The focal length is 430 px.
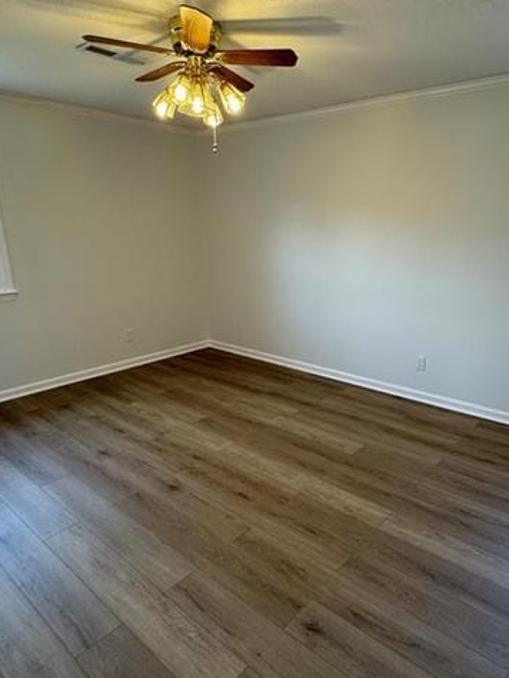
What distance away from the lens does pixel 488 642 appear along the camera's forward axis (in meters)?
1.49

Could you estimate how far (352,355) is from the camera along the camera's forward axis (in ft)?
13.4

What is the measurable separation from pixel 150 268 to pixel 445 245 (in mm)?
3103

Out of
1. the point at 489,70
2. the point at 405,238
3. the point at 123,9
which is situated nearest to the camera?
the point at 123,9

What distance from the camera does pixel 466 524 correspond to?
6.96ft

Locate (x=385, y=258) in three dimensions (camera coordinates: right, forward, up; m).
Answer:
(1.17, 3.66, 0.71)

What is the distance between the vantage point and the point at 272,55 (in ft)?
6.31

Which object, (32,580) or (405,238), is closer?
(32,580)

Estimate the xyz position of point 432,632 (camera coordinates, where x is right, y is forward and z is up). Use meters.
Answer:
(0.70, 1.56, -1.15)

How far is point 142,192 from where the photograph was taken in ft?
15.3

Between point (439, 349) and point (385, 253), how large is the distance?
956mm

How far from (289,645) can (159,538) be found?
2.88 ft

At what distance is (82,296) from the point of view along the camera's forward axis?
4.42 m

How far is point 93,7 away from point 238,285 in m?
3.06

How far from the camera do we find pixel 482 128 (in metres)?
2.95

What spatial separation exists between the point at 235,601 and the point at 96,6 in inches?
110

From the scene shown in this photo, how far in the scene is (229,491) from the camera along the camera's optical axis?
8.32 ft

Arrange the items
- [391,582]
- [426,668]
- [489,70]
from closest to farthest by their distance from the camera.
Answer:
1. [426,668]
2. [391,582]
3. [489,70]

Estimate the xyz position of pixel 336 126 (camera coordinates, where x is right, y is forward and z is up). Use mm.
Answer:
(756, 3762, 1870)

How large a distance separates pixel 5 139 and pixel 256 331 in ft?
9.25

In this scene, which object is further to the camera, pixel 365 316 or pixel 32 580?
pixel 365 316

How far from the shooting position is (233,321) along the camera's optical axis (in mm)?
5203

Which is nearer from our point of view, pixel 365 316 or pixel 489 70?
pixel 489 70
